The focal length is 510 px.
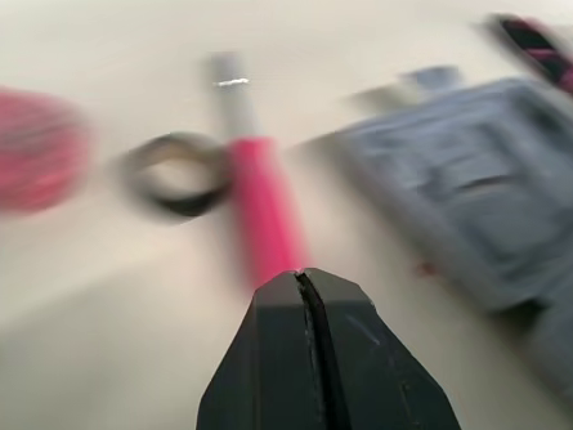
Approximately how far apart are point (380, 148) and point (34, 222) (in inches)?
6.39

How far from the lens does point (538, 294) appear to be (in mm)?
224

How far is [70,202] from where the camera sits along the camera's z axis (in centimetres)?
18.7

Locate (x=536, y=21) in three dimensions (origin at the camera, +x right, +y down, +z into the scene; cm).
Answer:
(24.3, -18.8, 52.1)

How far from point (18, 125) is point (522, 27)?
0.45 metres

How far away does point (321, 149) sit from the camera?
0.26 m

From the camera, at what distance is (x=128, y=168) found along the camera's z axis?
206 millimetres

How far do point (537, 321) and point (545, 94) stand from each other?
0.680 feet

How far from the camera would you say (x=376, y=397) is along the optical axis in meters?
0.06

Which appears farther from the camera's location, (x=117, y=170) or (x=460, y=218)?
(x=460, y=218)

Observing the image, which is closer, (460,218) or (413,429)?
(413,429)

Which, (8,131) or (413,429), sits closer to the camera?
(413,429)

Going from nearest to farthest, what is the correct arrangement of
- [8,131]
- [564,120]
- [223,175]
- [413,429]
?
[413,429]
[8,131]
[223,175]
[564,120]

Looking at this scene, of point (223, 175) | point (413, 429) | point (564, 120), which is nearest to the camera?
point (413, 429)

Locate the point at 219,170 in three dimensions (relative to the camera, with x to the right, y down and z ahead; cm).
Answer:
(-2.9, -1.9, 22.0)

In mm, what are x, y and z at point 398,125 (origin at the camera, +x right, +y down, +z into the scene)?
(60, -48, 282)

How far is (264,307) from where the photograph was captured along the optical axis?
0.08 meters

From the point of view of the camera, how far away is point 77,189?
192 mm

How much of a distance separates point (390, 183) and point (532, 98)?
18.8cm

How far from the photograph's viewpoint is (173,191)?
8.09 inches

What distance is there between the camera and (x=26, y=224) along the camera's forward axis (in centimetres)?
17.5

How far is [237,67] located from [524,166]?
0.17 m

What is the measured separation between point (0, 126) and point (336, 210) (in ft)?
0.45
